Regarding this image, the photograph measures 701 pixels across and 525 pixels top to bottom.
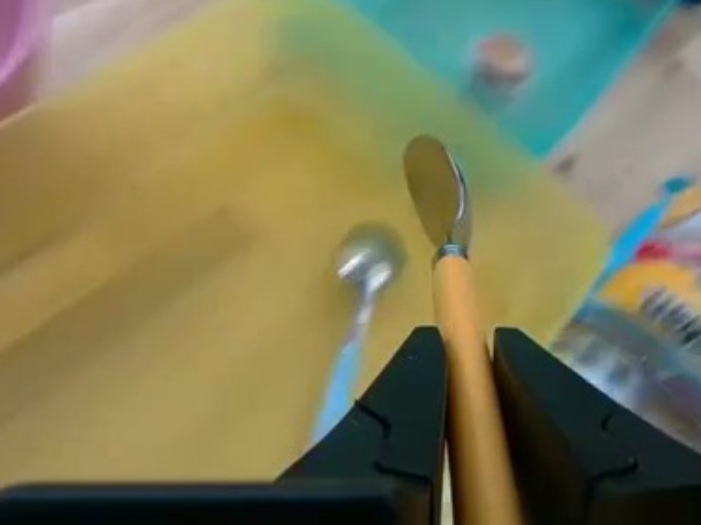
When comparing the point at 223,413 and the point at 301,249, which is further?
the point at 301,249

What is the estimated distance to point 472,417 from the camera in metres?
0.082

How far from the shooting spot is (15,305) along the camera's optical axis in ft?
0.804

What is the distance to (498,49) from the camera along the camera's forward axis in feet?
0.911

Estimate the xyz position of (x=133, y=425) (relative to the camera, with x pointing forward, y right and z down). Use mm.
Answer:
(236, -80, 60)

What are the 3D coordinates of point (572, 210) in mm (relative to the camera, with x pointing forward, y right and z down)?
(253, 96, -23)

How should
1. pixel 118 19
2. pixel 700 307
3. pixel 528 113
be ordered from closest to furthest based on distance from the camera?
pixel 700 307, pixel 118 19, pixel 528 113

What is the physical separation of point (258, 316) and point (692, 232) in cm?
20.7

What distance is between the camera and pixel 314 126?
1.012 ft

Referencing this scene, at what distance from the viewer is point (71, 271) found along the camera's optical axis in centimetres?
25.5

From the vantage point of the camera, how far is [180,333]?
25.3 cm

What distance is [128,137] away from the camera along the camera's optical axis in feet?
0.865

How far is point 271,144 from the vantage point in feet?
0.981

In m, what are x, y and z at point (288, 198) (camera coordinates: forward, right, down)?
(0.289, -0.028, -0.030)

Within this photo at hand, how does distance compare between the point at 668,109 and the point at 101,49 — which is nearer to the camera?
the point at 101,49

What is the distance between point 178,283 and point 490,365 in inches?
7.61

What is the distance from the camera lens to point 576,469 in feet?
0.195

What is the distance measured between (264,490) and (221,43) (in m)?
0.258

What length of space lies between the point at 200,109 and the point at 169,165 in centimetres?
3.1

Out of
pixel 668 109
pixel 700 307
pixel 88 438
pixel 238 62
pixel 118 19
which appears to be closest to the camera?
pixel 88 438

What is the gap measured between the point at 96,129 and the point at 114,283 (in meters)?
0.061

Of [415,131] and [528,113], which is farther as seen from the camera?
[528,113]

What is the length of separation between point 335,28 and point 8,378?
0.190 metres
